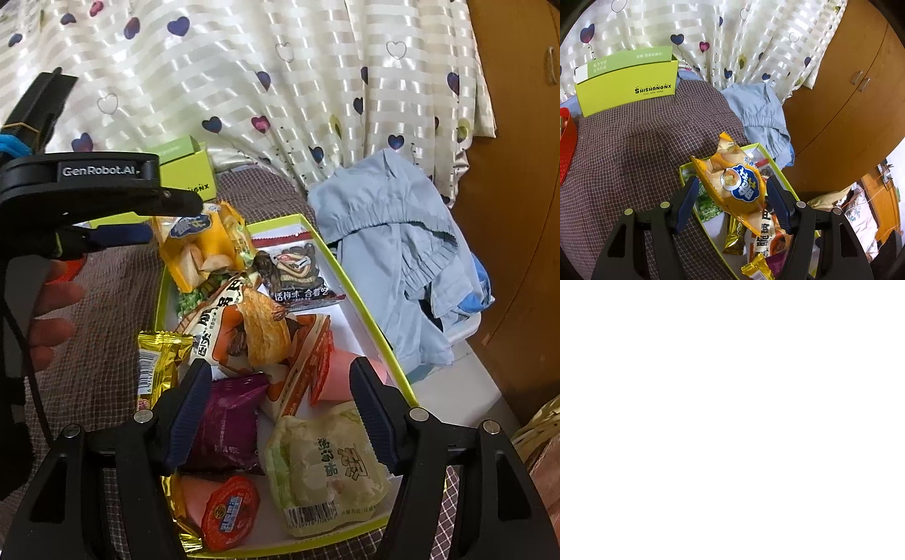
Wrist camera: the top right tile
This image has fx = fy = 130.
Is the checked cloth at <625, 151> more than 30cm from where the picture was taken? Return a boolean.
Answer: false
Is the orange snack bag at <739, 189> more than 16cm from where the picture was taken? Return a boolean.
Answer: false
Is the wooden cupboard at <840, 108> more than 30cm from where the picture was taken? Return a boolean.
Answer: true
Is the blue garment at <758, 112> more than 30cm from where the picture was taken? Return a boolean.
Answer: true
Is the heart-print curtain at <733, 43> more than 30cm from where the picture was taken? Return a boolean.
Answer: true
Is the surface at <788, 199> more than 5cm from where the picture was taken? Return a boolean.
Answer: true
